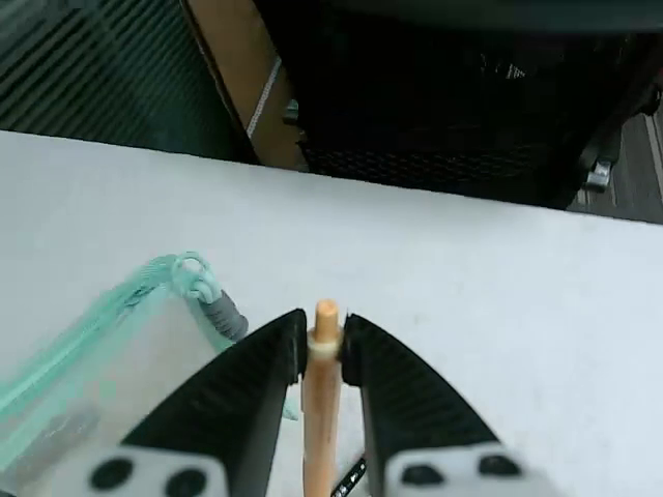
what's the real distance the spot at (116, 189) to the spot at (421, 381)
Answer in millimetres.
Answer: 564 mm
Estimate, in the real 3D scene, the distance from the spot at (515, 281) to the spot at (53, 433). Answer in millimetres.
Answer: 448 mm
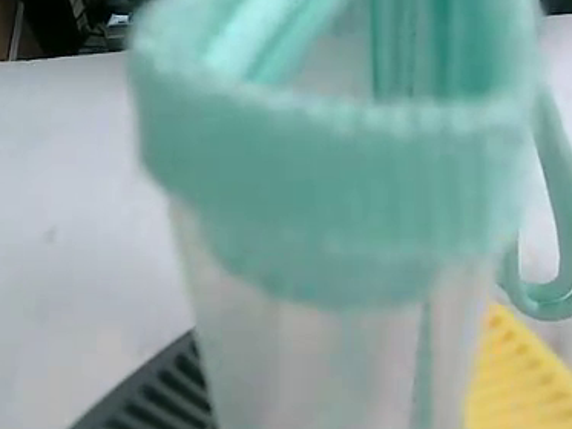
what's the real distance the spot at (134, 345) to the spot at (91, 118)
Answer in millimetres.
Answer: 169 mm
Estimate, in the real 3D scene, the distance from the spot at (537, 184) to the spot at (8, 247). Answer in millimetres.
Answer: 267 mm
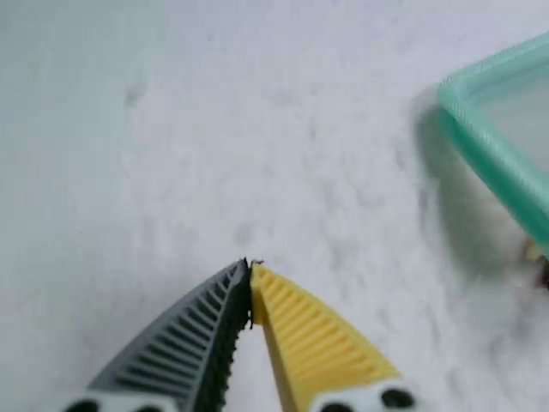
what's the real distance the spot at (98, 193) to the spot at (105, 132)
Answer in millimetres.
Answer: 50 mm
Estimate, in the real 3D scene, the distance from the spot at (234, 224) to the spot at (15, 156). Answer in millimetres.
Answer: 188 mm
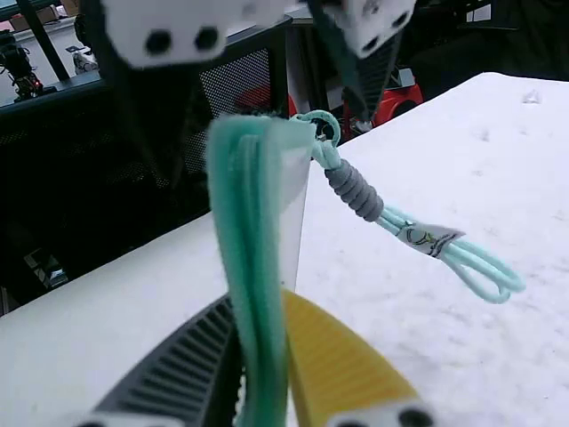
what's the real distance the spot at (526, 218) to the spot at (133, 326)
Answer in millimetres.
Answer: 393 mm
Estimate, in the real 3D scene, the distance from the spot at (386, 303) to the spot at (259, 338). Answer in millimetres.
Answer: 249 mm
